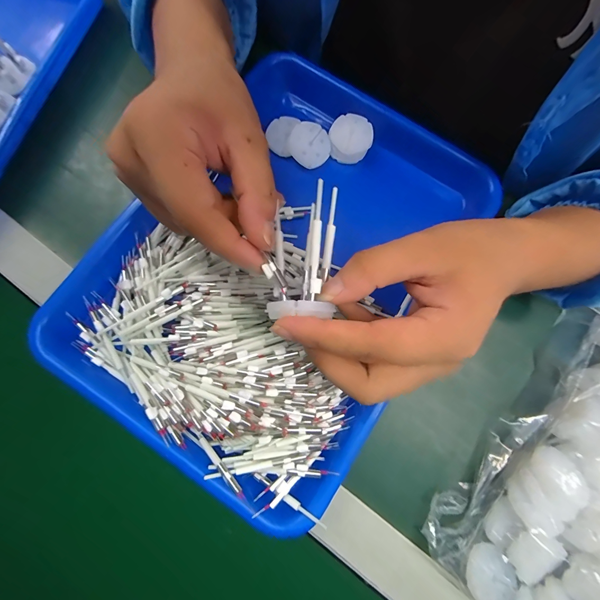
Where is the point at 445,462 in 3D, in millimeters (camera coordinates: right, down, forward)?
(115, 129, 243)

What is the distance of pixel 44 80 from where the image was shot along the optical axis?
0.885ft

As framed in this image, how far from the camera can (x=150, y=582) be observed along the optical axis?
1.961ft

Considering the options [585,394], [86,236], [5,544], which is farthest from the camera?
[5,544]

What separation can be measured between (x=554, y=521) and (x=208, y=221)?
28.8 centimetres

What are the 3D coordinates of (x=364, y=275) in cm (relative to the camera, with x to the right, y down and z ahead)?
(3.3, -1.2, 15.8)

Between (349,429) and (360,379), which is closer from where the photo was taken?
(360,379)

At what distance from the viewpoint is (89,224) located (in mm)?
269

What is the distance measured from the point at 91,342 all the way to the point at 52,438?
0.602 metres

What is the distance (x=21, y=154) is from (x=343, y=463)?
38.7 cm

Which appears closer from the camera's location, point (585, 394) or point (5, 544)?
point (585, 394)

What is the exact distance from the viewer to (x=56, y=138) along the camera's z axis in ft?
0.957

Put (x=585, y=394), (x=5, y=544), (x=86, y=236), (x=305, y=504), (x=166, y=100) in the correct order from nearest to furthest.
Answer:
(x=166, y=100) → (x=305, y=504) → (x=585, y=394) → (x=86, y=236) → (x=5, y=544)

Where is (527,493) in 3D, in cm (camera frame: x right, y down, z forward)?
(15.8, 13.4, 21.3)

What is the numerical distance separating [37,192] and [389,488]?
40.0 centimetres

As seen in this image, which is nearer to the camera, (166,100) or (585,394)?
(166,100)

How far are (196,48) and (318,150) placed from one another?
124mm

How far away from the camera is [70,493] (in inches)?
24.80

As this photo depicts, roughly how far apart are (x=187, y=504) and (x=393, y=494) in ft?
2.069

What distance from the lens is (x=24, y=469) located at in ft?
1.971

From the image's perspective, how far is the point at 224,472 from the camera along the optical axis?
201 mm

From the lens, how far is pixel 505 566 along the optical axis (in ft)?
0.709

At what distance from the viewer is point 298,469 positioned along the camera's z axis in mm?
209
